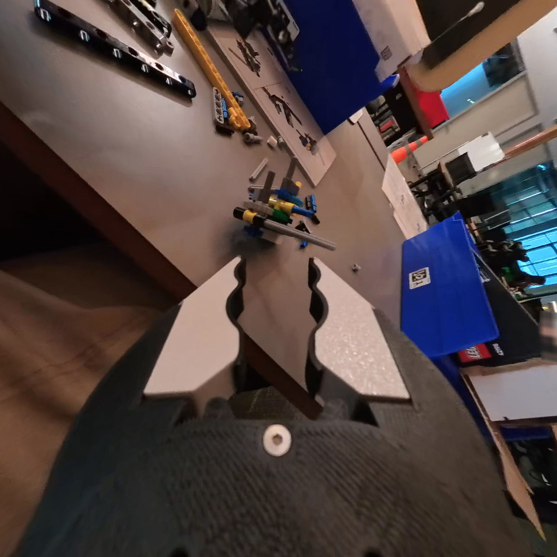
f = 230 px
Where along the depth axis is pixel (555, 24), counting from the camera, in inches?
About 144.9 in

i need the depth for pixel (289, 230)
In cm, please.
About 14.9 cm

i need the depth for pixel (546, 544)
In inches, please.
About 62.4 in

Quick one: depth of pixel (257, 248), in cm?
About 18.5 cm

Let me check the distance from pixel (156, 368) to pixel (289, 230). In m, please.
About 0.108 m

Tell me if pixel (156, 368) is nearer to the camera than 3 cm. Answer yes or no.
No

